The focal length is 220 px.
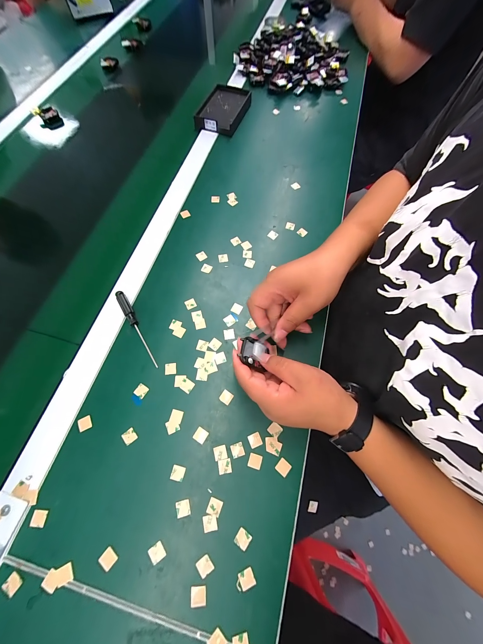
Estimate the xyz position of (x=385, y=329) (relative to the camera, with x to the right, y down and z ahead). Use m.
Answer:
(0.166, 0.009, 0.254)

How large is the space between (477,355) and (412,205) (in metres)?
0.156

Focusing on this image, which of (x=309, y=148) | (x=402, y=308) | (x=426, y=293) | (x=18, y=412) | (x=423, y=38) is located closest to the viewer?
(x=426, y=293)

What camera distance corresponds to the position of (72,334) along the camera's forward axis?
13.28 inches

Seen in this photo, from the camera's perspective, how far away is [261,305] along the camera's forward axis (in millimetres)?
266

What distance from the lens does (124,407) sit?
0.965 ft

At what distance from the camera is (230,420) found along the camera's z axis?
291 mm

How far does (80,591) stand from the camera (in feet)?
0.756

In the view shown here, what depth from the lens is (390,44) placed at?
60.7 cm

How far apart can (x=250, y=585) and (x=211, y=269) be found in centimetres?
39.8

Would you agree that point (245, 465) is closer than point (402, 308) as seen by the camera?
No

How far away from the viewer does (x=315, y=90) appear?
556 mm

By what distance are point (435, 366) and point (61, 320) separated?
477 mm

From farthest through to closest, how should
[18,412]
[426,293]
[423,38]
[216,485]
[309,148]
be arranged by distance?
[423,38] → [309,148] → [18,412] → [216,485] → [426,293]

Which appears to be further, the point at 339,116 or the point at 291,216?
the point at 339,116

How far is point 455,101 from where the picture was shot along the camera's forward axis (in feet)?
0.762

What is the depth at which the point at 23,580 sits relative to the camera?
23.3 cm

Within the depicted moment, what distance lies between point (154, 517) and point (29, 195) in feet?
3.425

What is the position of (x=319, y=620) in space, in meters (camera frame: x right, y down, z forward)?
(0.149, 0.572, 0.425)

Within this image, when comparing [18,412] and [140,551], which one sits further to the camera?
[18,412]

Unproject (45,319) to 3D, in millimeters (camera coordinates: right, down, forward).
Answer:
(-300, -3, 337)

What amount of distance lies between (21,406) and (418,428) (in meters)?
0.485

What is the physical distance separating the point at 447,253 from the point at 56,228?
1.195 metres
